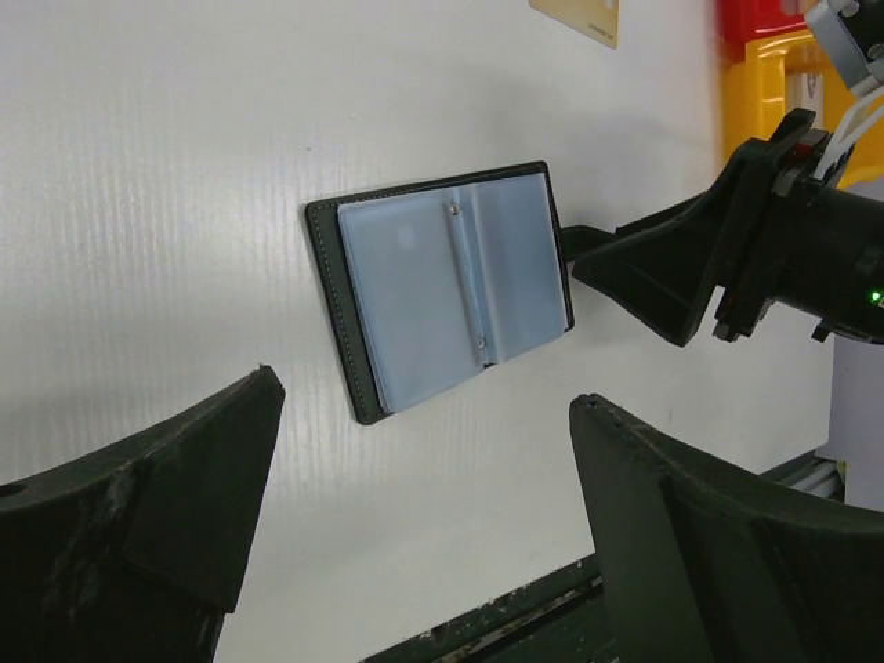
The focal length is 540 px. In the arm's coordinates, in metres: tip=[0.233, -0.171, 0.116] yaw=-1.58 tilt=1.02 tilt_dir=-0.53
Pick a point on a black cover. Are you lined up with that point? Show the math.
Black cover: pixel (321, 214)
Spot straight below the gripper: (279, 375)
Offset right in the picture ~ 0.017 m
Offset up in the picture ~ 0.068 m
Picture right, in the arm's axes = (cos(yaw), sin(yaw)) = (cos(-1.58), sin(-1.58)) = (-0.009, -1.000)
Picture up, in the arm's axes = (-sin(yaw), cos(yaw)) = (1.000, -0.009)
Move = offset right * picture right + offset up * picture up = 0.017 * (-0.009, -1.000) + 0.068 * (1.000, -0.009) = (0.068, -0.018) m
Target = tip + move = (0.233, -0.171) + (0.068, -0.018) = (0.301, -0.189) m
Length of the move = sqrt(0.068**2 + (-0.018)**2) = 0.070 m
Lined up (within 0.02 m)? 0.070 >= 0.02, so no
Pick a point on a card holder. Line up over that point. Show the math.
Card holder: pixel (444, 276)
Spot straight below the gripper: (279, 375)
Offset right in the picture ~ 0.082 m
Offset up in the picture ~ 0.044 m
Picture right, in the arm's axes = (cos(yaw), sin(yaw)) = (cos(-1.58), sin(-1.58)) = (-0.009, -1.000)
Picture up, in the arm's axes = (-sin(yaw), cos(yaw)) = (1.000, -0.009)
Move = offset right * picture right + offset up * picture up = 0.082 * (-0.009, -1.000) + 0.044 * (1.000, -0.009) = (0.043, -0.082) m
Target = tip + move = (0.233, -0.171) + (0.043, -0.082) = (0.276, -0.253) m
Length of the move = sqrt(0.043**2 + (-0.082)**2) = 0.093 m
Lined up already (within 0.02 m)? 0.093 >= 0.02, so no
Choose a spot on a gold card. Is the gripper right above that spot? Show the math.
Gold card: pixel (602, 21)
Spot straight below the gripper: (279, 375)
Offset right in the picture ~ 0.216 m
Offset up in the picture ~ 0.214 m
Picture right, in the arm's axes = (cos(yaw), sin(yaw)) = (cos(-1.58), sin(-1.58)) = (-0.009, -1.000)
Picture up, in the arm's axes = (-sin(yaw), cos(yaw)) = (1.000, -0.009)
Move = offset right * picture right + offset up * picture up = 0.216 * (-0.009, -1.000) + 0.214 * (1.000, -0.009) = (0.212, -0.218) m
Target = tip + move = (0.233, -0.171) + (0.212, -0.218) = (0.445, -0.389) m
Length of the move = sqrt(0.212**2 + (-0.218)**2) = 0.304 m
Lined up (within 0.02 m)? 0.304 >= 0.02, so no
